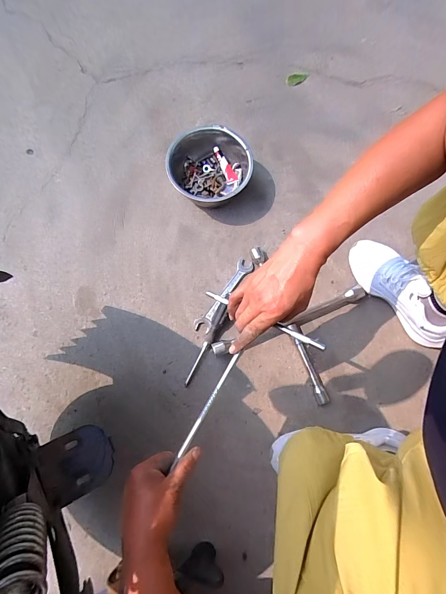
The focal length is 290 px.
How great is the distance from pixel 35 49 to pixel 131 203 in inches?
18.36

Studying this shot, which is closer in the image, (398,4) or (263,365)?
(263,365)

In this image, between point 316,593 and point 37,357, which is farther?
point 37,357

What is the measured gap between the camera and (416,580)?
0.18 metres

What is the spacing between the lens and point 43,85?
2.275 ft

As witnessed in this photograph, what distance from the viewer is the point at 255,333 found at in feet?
1.20

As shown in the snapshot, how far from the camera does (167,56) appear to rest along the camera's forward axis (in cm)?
69.7

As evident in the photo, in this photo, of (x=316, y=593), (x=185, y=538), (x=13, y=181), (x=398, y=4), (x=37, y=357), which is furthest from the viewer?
(x=398, y=4)

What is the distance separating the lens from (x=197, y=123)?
28.13 inches

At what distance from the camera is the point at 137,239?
641 millimetres

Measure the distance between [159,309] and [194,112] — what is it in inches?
19.28

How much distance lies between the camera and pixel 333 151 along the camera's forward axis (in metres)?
0.69

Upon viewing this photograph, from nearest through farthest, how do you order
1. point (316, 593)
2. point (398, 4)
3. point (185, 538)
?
point (316, 593) → point (185, 538) → point (398, 4)

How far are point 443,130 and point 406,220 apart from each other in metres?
0.38

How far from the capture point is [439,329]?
21.22 inches

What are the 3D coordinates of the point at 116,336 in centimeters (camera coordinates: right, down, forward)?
(-22.3, 8.2, 60.1)

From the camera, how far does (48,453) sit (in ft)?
1.16

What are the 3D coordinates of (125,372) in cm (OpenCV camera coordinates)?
(-19.8, 15.3, 58.3)

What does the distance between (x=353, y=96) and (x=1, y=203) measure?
88.0cm

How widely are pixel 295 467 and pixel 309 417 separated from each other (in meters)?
0.23

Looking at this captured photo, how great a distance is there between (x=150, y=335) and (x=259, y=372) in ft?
0.79

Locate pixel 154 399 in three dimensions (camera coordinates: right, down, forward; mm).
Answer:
(-137, 206, 576)

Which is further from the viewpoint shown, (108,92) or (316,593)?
(108,92)
